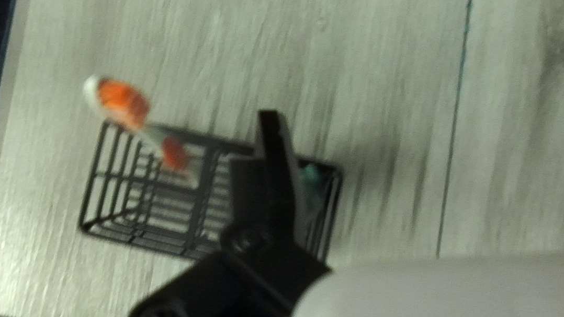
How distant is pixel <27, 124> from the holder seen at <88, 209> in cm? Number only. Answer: 7
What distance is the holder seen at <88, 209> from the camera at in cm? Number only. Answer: 37
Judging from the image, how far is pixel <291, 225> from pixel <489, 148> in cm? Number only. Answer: 30
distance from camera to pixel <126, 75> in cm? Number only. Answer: 37
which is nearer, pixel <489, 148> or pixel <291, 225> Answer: pixel <291, 225>
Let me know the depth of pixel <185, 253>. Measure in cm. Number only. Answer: 36
